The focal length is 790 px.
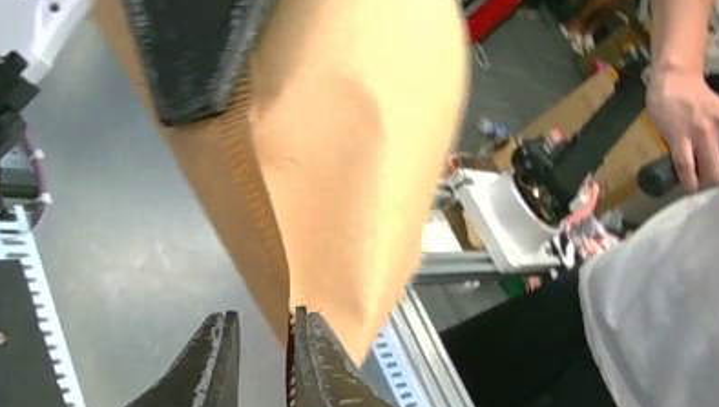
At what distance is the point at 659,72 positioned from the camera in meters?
0.81

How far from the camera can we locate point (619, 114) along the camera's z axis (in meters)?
1.13

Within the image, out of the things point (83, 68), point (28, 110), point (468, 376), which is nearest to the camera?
point (28, 110)

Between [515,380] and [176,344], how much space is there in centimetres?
66.7

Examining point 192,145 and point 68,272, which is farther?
point 68,272

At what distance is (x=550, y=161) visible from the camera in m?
1.05

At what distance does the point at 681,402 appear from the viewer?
37.19 inches

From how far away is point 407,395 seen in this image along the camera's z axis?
0.79m

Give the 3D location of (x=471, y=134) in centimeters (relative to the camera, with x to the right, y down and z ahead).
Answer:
(47.1, -29.8, 348.8)

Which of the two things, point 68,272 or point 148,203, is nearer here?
point 68,272

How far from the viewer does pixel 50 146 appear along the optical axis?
643 mm

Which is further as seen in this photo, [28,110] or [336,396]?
[28,110]

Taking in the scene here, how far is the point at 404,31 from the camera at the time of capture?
0.592 ft

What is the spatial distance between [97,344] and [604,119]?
0.80 meters

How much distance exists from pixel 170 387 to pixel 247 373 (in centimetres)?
56.8

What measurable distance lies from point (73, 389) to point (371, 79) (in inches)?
17.13

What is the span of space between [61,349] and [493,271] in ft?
2.05

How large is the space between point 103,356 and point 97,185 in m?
0.16

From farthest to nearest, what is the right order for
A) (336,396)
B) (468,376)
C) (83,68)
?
(468,376) > (83,68) > (336,396)

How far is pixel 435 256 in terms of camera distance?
95.8 cm

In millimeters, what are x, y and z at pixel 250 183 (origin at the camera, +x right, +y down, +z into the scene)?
(-22, -4, 157)

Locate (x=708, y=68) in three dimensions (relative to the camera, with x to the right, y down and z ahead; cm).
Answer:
(34.8, -13.5, 83.7)

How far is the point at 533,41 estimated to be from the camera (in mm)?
4893
